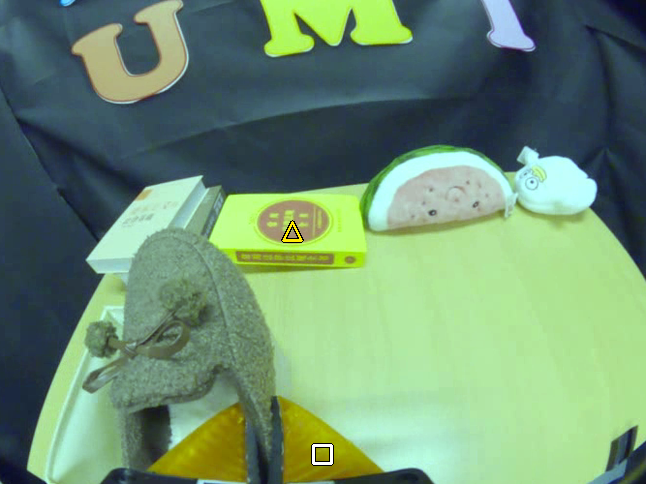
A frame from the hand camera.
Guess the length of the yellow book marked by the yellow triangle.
26 cm
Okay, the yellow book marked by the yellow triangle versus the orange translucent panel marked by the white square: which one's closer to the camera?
The orange translucent panel
